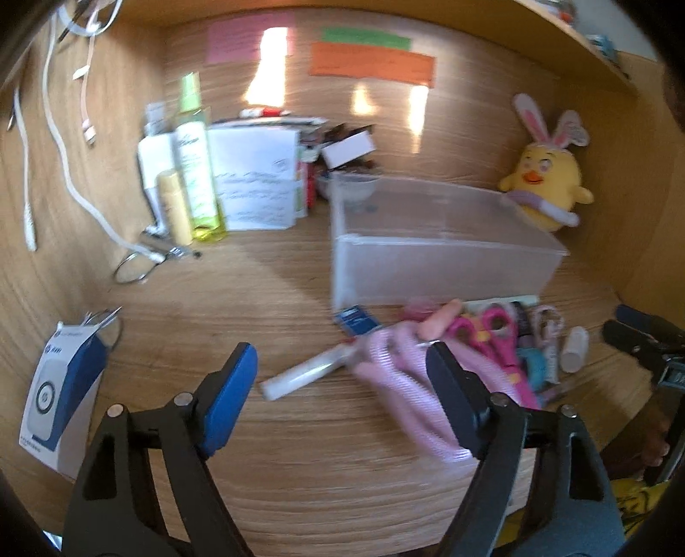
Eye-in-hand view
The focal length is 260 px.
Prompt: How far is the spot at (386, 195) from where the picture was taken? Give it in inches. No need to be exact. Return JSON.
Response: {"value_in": 13}

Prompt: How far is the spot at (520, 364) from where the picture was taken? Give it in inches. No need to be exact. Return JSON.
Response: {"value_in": 6}

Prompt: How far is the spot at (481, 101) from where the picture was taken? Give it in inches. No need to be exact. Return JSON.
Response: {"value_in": 14}

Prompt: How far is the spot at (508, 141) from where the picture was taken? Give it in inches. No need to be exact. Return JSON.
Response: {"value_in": 16}

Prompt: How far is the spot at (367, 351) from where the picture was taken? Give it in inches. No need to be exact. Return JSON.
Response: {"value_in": 7}

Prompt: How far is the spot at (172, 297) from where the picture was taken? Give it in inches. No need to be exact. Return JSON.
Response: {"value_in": 9}

